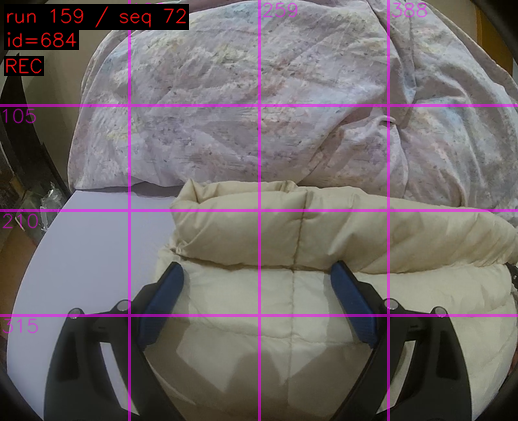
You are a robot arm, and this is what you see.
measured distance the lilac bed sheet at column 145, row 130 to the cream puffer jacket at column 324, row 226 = 0.231 metres
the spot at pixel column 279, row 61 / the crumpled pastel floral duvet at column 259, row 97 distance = 0.048 metres
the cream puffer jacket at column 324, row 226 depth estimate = 0.110 metres
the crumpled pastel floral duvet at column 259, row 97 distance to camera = 0.176 metres
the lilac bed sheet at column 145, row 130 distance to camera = 0.207 metres
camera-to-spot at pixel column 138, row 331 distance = 0.060 metres
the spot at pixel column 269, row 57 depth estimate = 0.161 metres
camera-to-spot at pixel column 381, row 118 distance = 0.187 metres
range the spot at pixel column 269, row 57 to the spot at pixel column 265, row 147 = 0.101 metres
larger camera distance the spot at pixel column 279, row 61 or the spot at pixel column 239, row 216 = the spot at pixel column 279, row 61
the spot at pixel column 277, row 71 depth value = 0.166 metres
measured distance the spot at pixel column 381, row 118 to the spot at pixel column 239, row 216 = 0.210 metres
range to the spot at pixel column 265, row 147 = 0.192 metres
